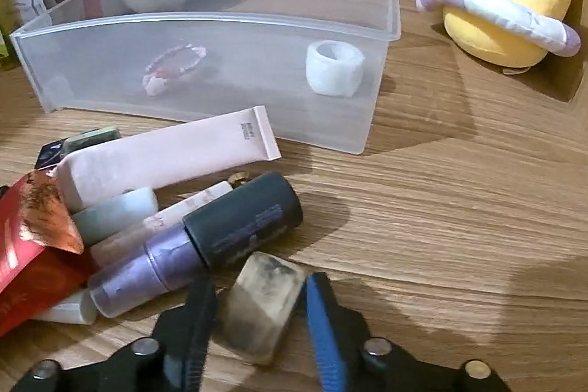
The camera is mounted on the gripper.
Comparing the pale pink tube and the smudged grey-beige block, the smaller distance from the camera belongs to the smudged grey-beige block.
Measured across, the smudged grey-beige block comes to 2.4 cm.
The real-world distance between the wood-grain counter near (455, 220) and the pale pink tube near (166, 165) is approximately 14.6 cm.
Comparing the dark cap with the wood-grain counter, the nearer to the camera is the dark cap.
